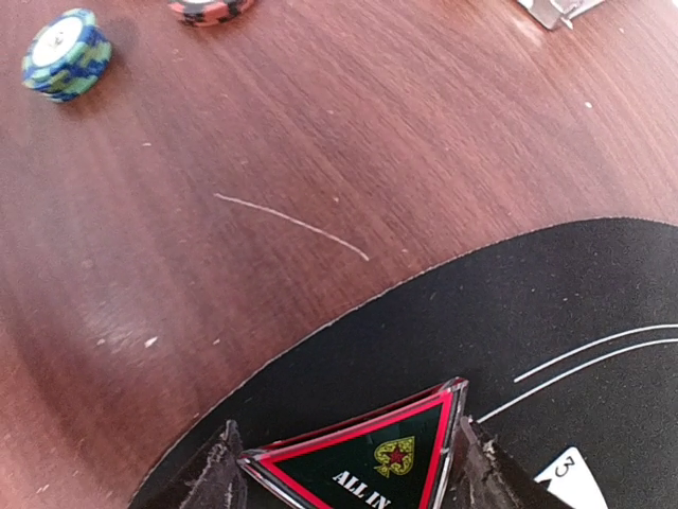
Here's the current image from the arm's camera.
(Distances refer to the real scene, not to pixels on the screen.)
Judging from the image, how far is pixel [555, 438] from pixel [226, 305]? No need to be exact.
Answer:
They're about 12 cm apart.
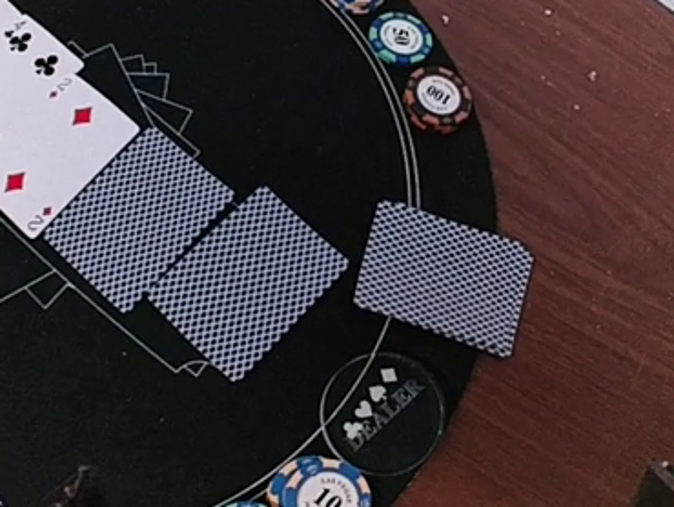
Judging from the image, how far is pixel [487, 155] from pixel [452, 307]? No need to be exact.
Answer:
They're about 10 cm apart.
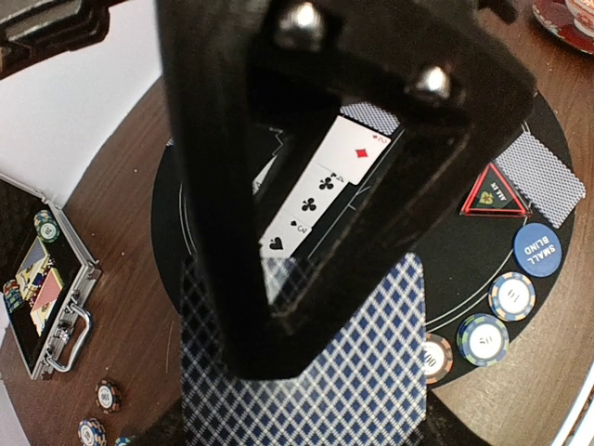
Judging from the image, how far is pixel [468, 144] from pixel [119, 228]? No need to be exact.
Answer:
They're about 42 cm apart.
